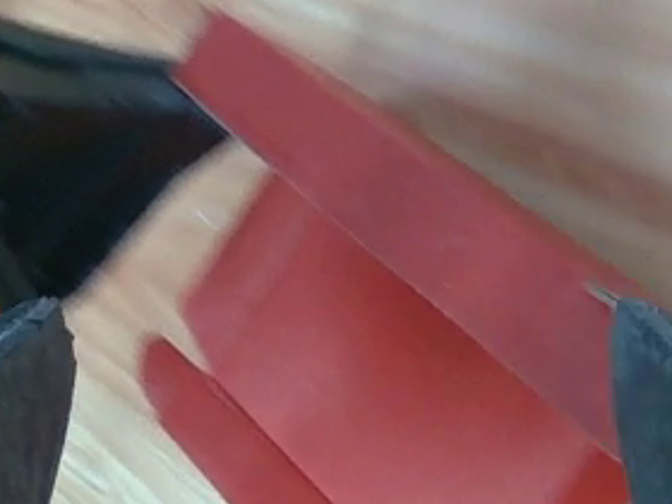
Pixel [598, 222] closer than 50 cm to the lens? Yes
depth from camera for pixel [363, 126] 22.5 cm
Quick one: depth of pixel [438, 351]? 29.1 cm
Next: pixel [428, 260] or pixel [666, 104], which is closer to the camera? Pixel [428, 260]
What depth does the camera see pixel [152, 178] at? 26.8 cm
